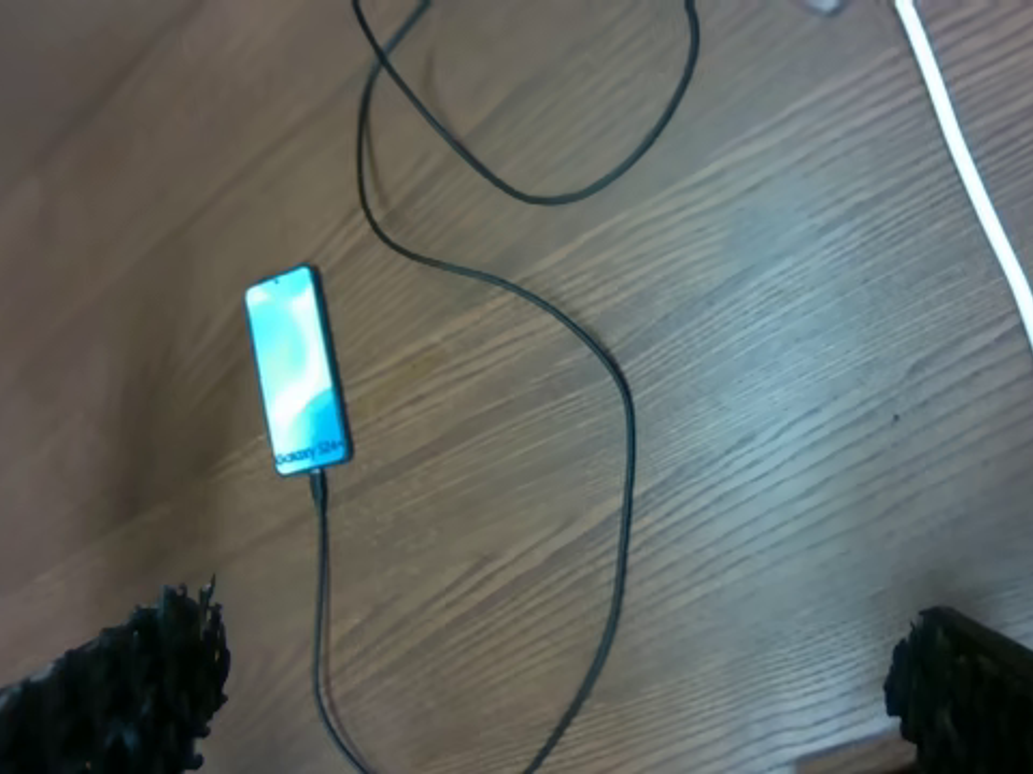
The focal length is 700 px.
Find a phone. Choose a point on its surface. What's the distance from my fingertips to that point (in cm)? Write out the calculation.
Where the fingertips would meet: at (573, 640), depth ≈ 9.5 cm
Phone: at (287, 314), depth ≈ 55.2 cm
Ahead = object depth - fingertip depth = 55.2 - 9.5 = 45.7 cm
Right of the fingertips ≈ -22.7 cm
Down from the fingertips ≈ -8.9 cm
Straight-line distance = √(ahead² + right² + down²) = √(45.7² + (-22.7)² + (-8.9)²) = 51.8 cm
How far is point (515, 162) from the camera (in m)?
0.48
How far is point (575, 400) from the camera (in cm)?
46.3
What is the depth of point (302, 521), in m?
0.56
